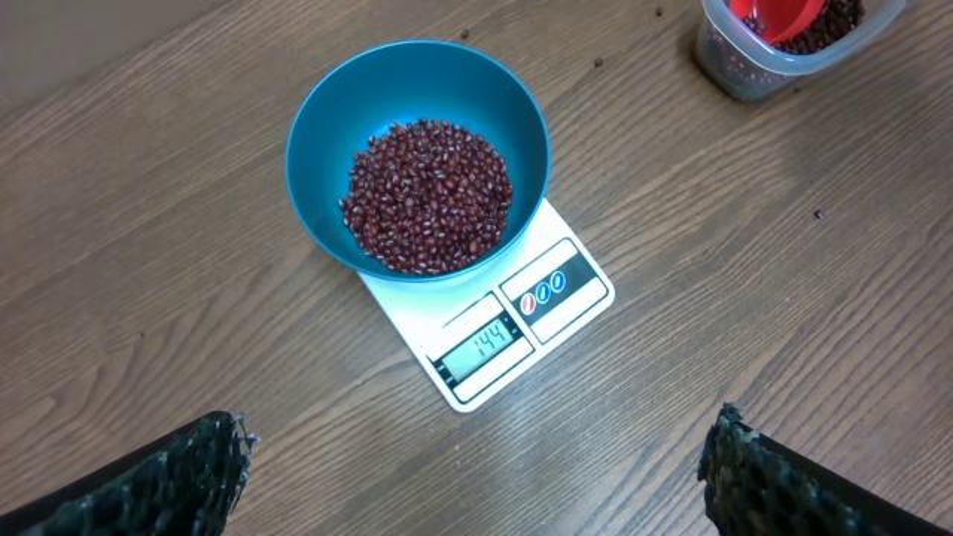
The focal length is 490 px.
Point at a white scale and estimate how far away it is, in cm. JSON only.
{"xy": [481, 322], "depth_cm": 35.9}
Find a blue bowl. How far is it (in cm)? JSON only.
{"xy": [411, 81], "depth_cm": 34.9}
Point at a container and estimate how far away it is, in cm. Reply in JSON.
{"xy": [749, 67], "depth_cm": 38.1}
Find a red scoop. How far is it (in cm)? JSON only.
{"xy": [779, 23], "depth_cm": 38.4}
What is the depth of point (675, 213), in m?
0.403
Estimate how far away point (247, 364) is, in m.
0.368
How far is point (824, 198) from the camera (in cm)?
40.8
